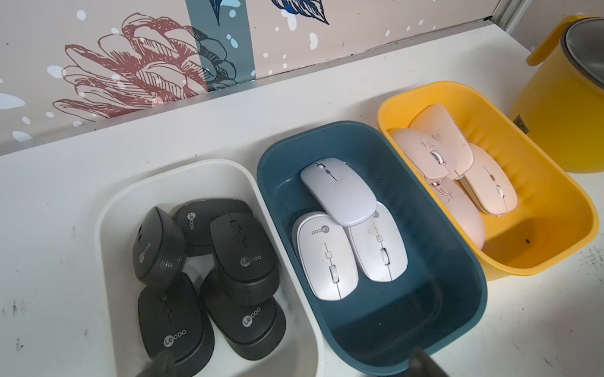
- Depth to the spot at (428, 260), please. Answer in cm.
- Roughly 33.6 centimeters from the viewpoint.
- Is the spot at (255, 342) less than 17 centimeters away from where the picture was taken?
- no
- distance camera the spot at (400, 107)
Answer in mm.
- It's about 415 millimeters away.
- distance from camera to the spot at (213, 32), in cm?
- Roughly 44.5 centimeters.
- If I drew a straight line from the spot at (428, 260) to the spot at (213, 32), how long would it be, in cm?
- About 42.2 centimeters, straight-line.
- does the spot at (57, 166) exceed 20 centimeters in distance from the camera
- yes
